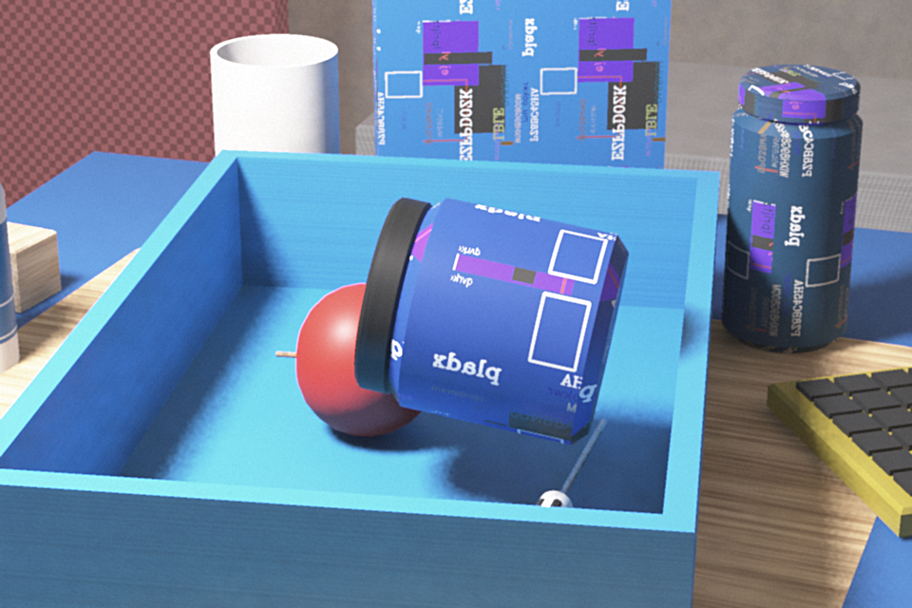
### Pick the farther one: the block at [33, 265] or point [432, 534].
the block at [33, 265]

### Depth reading at the jar at [791, 207]? Roughly is fine.
0.95 m

### From this vantage point, how far off is point [286, 368]? Roughly is fine.
0.96 m

### What distance separates point [276, 316] from the camera? Roughly is fine.
1.02 m

